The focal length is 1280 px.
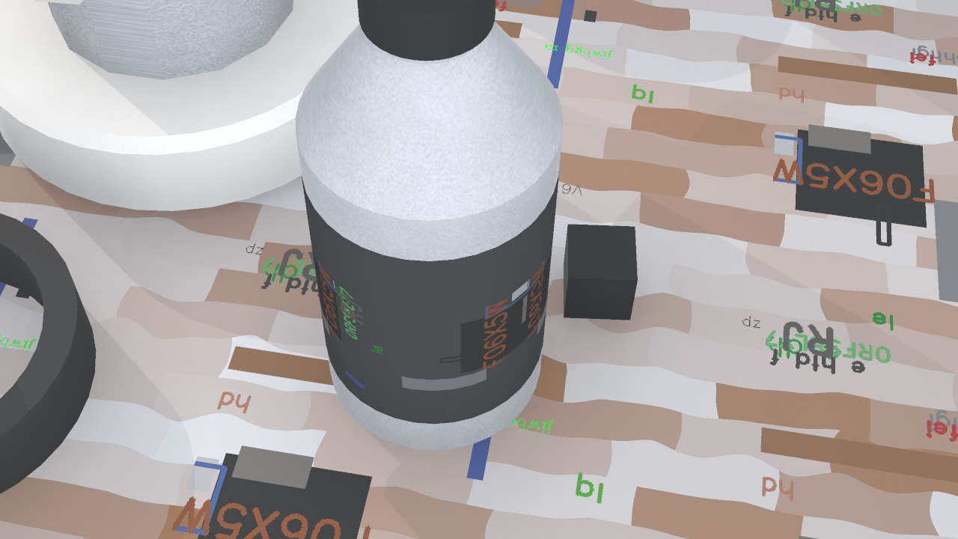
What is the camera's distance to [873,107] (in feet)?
1.499

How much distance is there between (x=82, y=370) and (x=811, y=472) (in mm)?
213

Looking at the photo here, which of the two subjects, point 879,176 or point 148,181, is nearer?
point 148,181

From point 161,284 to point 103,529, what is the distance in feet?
0.277

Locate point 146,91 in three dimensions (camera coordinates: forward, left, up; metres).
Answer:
(0.408, 0.106, 0.056)

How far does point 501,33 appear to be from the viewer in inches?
11.49

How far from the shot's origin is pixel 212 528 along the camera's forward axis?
355mm

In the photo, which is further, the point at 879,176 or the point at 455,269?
the point at 879,176

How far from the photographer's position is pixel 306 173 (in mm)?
303

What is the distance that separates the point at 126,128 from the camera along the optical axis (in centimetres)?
39.8

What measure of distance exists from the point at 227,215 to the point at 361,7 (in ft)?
0.543

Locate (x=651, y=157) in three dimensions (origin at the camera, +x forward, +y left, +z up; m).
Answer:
(0.441, -0.059, 0.038)

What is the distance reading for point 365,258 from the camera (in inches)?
12.00

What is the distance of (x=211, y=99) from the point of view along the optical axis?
40.6cm

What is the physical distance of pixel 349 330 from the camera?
1.105 feet

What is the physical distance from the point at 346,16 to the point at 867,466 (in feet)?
0.720

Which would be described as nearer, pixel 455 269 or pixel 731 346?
pixel 455 269
